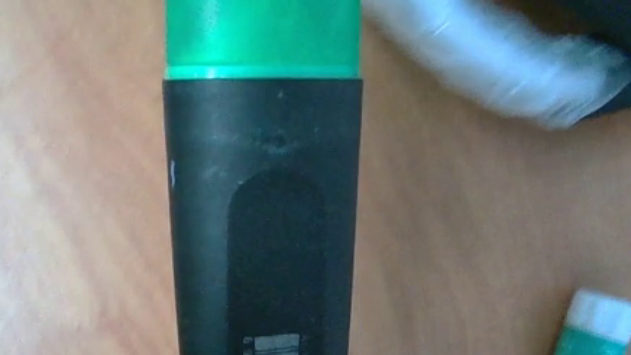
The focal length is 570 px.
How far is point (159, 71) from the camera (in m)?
0.173
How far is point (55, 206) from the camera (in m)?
0.171
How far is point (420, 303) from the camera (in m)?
0.192
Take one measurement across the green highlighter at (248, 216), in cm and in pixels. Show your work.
Actual size: about 2.5 cm
Edges: (171, 216), (355, 216)
Size in the image = 355 - 171 = 184 px
